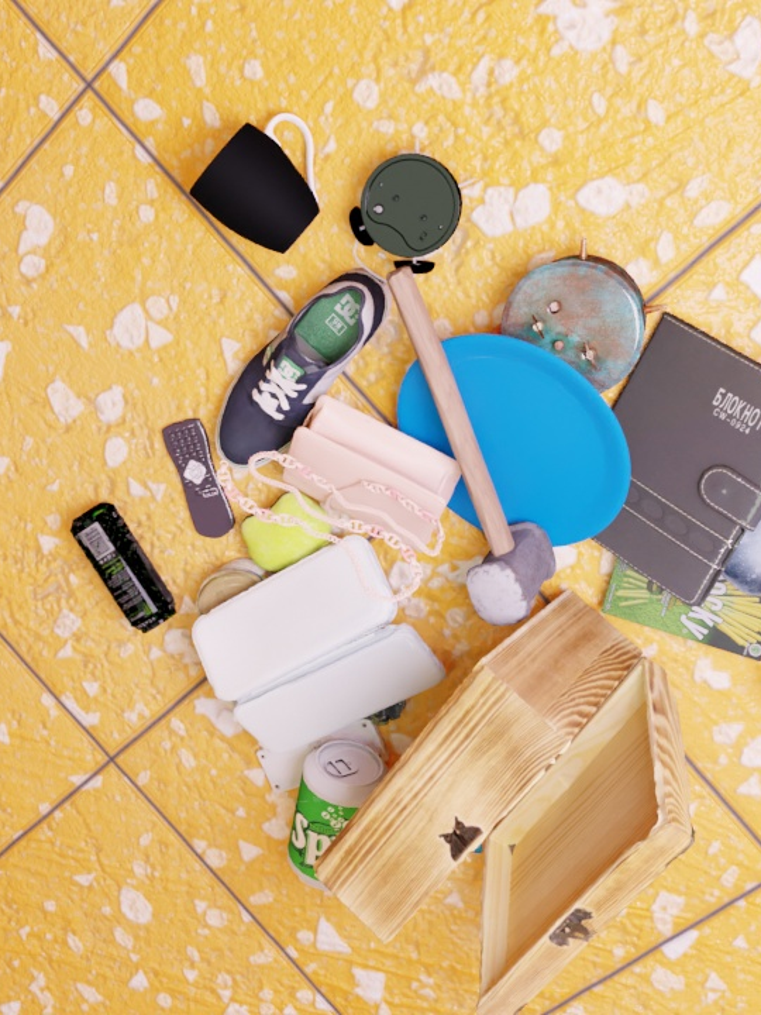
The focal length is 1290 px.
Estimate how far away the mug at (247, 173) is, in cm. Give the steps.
Endpoints: (303, 121), (219, 222)
Real size ≈ 11.8 cm
Apparent size = √((303 − 219)² + (222 − 121)²) = 131 px
Distance from the camera = focal length × real size / apparent size = 1290 × 11.8 / 131 = 116.2 cm
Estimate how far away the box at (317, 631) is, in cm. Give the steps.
Endpoints: (213, 692), (395, 597)
Real size ≈ 19.7 cm
Apparent size = √((395 − 213)² + (692 − 597)²) = 205 px
Distance from the camera = focal length × real size / apparent size = 1290 × 19.7 / 205 = 124.0 cm
